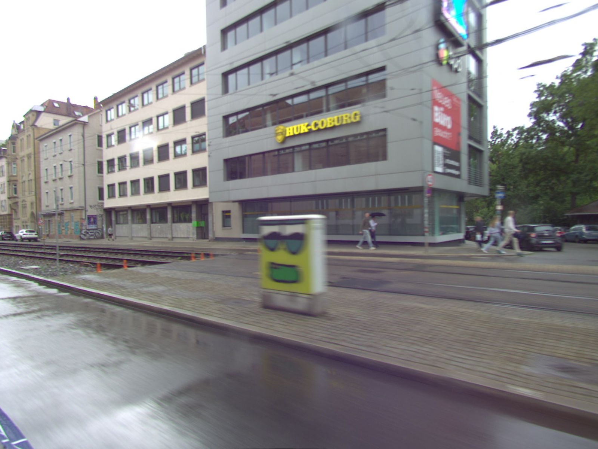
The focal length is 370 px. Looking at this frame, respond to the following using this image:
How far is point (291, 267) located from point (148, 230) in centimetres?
3247

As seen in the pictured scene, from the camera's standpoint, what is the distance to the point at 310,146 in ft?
79.1

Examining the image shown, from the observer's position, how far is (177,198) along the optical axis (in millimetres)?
35558

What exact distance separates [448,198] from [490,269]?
12.3 m

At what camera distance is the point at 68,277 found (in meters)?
9.27

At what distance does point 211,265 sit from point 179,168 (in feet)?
86.8

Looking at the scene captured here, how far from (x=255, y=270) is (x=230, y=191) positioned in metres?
17.2

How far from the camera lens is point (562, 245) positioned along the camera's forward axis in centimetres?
2050

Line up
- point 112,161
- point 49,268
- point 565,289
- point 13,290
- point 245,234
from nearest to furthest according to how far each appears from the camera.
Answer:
1. point 565,289
2. point 13,290
3. point 49,268
4. point 245,234
5. point 112,161

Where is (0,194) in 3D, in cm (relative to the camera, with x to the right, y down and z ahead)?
(-5868, -577, 7092)

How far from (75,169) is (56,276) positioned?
144 ft

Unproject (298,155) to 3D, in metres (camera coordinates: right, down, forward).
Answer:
(-0.07, -4.09, 22.85)

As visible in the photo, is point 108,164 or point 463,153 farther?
point 108,164

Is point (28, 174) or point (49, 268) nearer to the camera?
point (49, 268)

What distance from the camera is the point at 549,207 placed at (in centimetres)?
4632

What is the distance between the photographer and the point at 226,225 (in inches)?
1227

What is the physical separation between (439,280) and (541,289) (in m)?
1.75

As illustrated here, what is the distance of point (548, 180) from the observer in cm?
4337

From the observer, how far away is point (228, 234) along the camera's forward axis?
30.8m

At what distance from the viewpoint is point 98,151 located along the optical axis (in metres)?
48.1

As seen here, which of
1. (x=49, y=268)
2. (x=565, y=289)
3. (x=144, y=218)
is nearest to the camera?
(x=565, y=289)

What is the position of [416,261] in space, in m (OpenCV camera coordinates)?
(3.77, 1.15, 12.18)

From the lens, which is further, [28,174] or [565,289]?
[28,174]
